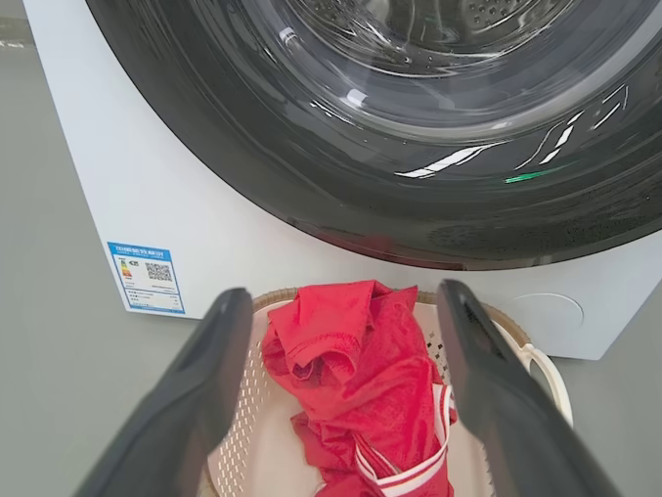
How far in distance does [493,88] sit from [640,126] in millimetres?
105

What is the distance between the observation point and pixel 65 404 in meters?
0.50

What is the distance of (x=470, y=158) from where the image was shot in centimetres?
35.0

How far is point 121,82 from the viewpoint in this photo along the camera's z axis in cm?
35.3

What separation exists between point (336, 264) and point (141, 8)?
278 millimetres

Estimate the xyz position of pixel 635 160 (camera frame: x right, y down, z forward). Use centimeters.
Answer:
(21.4, -6.1, 31.7)

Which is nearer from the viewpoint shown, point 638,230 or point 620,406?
point 638,230

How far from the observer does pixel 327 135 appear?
350 millimetres

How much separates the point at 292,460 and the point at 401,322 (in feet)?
0.61

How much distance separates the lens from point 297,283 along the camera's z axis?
1.639 feet

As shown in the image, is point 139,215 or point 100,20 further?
point 139,215

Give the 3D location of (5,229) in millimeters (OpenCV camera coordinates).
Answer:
(-448, -27, 672)

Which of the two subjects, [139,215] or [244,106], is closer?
[244,106]

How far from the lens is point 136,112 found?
37.2 cm

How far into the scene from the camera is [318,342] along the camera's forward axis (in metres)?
0.35

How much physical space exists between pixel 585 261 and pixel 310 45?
32.7cm

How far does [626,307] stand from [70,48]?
1.851 ft

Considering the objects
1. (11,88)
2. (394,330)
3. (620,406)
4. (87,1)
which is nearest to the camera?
(87,1)

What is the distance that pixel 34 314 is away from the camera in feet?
1.90

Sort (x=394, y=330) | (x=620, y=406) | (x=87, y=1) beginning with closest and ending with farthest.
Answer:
(x=87, y=1) → (x=394, y=330) → (x=620, y=406)

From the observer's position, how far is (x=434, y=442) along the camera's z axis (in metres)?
0.38

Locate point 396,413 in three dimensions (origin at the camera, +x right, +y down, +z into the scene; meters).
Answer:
(0.052, 0.129, 0.382)

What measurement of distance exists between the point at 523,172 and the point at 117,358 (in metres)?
0.46
